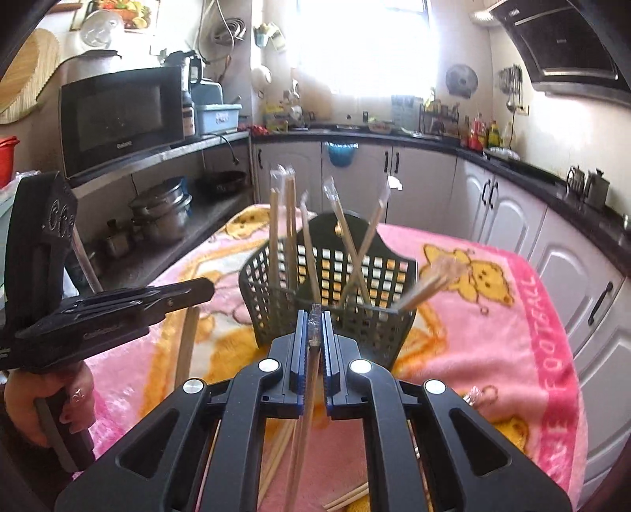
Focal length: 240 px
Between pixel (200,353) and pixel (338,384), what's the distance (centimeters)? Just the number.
27.5

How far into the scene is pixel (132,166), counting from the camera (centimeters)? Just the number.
52.1

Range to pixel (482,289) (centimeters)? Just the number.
37.2

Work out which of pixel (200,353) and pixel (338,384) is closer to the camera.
pixel (338,384)

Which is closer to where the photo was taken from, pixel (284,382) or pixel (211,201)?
pixel (284,382)

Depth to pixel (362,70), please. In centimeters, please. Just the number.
146.6

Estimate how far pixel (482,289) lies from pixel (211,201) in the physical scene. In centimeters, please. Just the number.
124.7

